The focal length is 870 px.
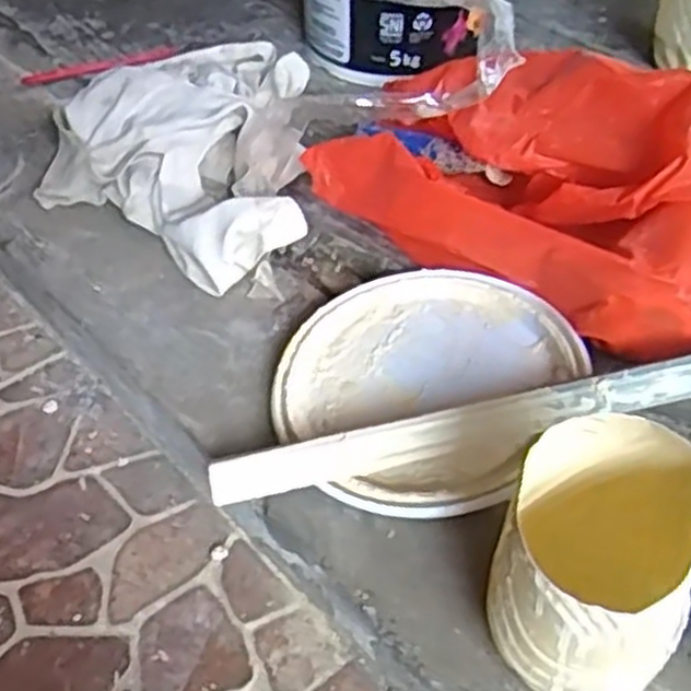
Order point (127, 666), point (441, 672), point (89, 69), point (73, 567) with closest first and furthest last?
point (441, 672), point (127, 666), point (73, 567), point (89, 69)

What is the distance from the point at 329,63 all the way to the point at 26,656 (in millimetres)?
541

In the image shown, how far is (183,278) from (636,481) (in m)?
0.344

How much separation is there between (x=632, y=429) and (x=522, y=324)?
15.6 centimetres

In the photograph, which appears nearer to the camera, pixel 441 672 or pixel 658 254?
pixel 441 672

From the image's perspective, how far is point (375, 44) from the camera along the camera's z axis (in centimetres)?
74.2

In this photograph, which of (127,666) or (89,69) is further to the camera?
(89,69)

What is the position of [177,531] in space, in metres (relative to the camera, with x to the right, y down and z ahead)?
(-0.094, 0.104, 0.493)

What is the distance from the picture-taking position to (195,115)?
643 mm

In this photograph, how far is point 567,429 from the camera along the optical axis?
0.378 metres

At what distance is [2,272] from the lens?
0.665 m

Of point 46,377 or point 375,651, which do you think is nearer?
point 375,651

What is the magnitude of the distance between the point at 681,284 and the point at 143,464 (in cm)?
32.6

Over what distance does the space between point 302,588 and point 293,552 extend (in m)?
0.021

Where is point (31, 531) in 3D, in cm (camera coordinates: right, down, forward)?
(-17.8, 10.5, 49.8)

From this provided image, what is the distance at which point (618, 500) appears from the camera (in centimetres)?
39.1

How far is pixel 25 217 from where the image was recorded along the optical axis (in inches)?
26.01

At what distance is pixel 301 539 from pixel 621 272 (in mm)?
222

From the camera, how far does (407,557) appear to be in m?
0.436

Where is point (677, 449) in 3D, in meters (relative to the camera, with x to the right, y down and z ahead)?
(0.138, 0.043, 0.361)

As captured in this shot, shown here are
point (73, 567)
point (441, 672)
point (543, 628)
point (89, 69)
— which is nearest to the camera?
point (543, 628)

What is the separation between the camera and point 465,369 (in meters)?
0.505

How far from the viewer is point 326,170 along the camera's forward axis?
0.589m
